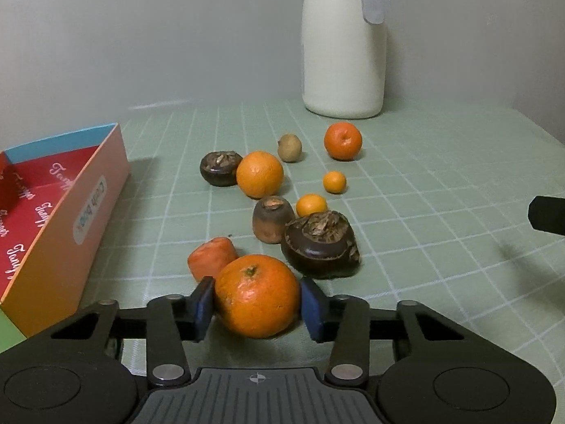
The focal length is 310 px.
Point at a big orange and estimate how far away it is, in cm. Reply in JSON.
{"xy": [257, 290], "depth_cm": 12.7}
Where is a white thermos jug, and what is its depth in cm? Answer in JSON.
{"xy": [343, 29], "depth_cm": 32.6}
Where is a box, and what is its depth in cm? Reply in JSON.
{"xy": [16, 238], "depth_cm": 21.1}
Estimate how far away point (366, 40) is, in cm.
33.1
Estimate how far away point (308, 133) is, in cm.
36.1
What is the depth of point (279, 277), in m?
0.131
